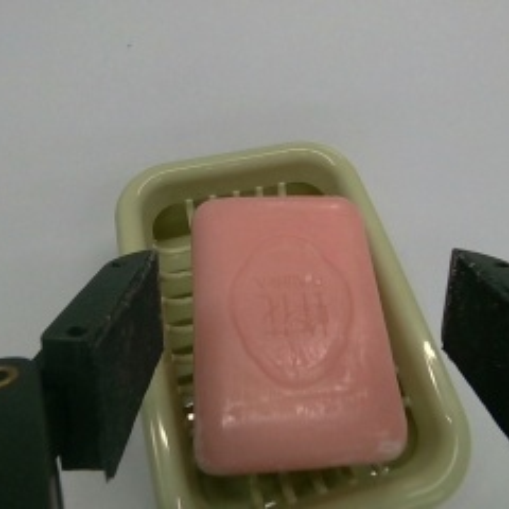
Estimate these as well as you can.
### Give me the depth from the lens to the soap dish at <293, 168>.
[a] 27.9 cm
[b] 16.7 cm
b

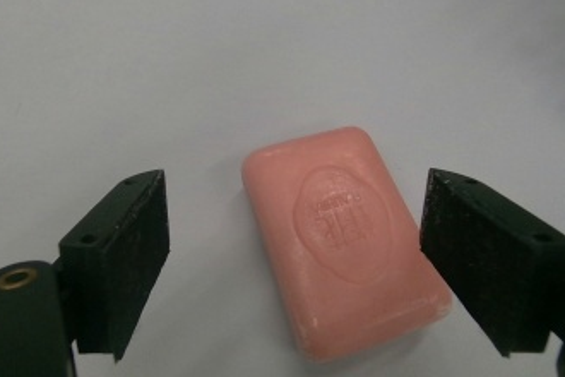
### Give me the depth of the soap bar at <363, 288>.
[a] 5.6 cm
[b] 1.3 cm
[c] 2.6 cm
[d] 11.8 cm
d

